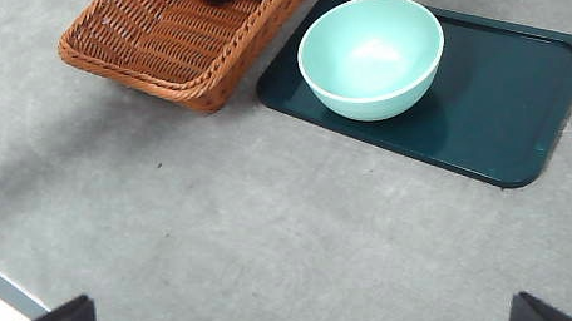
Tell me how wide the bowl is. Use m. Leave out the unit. 0.118
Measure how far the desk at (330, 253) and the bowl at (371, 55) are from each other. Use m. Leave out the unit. 0.191
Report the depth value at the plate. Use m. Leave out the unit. 0.464
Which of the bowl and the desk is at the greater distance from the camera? bowl
